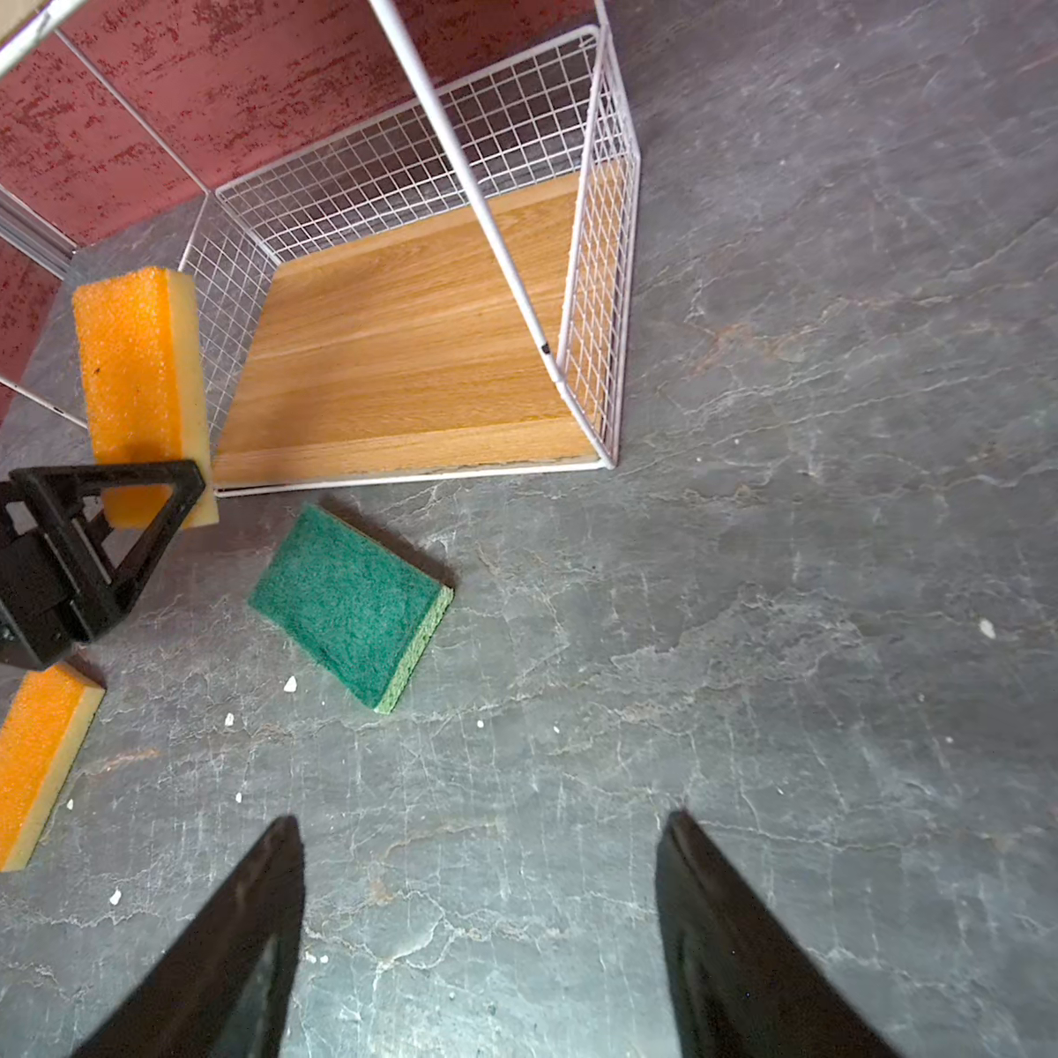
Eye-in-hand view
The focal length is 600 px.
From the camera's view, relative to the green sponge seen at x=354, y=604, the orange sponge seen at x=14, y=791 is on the left.
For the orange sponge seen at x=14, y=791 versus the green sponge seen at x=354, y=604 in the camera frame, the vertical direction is down.
